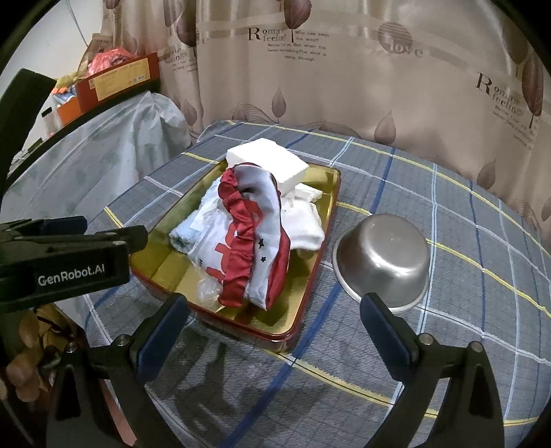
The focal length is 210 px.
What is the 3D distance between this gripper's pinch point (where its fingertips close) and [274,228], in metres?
0.05

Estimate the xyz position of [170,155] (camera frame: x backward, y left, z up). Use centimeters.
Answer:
(-80.5, 45.6, 34.3)

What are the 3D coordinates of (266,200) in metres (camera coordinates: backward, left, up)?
(-0.155, 0.006, 0.025)

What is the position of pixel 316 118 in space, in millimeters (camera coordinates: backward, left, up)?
(-471, -105, 291)

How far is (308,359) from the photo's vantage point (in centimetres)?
15.9

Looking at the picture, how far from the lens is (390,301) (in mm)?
185

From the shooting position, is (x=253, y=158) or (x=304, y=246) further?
(x=253, y=158)

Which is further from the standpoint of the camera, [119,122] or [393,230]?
[119,122]

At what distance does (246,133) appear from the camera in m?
0.49

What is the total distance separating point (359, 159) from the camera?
1.263ft

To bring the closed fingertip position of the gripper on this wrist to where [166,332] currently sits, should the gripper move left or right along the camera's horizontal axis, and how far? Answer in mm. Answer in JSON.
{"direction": "left", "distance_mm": 47}

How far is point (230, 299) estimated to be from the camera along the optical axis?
0.16 meters

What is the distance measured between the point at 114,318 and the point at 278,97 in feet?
1.91

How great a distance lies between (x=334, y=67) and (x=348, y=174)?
0.853ft

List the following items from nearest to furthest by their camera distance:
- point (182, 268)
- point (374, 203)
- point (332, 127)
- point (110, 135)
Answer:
point (182, 268) → point (374, 203) → point (332, 127) → point (110, 135)

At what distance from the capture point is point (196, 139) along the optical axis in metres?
0.60

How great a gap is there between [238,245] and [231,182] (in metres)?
0.05

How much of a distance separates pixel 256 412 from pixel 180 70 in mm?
721

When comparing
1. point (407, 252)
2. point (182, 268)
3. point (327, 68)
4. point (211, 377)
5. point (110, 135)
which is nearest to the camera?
point (211, 377)

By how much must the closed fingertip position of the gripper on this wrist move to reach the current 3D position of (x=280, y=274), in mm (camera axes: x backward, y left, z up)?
(-30, -3, 6)

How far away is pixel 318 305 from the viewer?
0.640ft

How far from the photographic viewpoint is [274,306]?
0.643 feet

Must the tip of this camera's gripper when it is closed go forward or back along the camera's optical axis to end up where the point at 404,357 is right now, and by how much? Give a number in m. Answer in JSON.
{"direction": "back", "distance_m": 0.070}

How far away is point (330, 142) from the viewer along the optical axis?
435 mm

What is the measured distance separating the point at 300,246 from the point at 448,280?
205mm

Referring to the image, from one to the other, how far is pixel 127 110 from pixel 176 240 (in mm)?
710
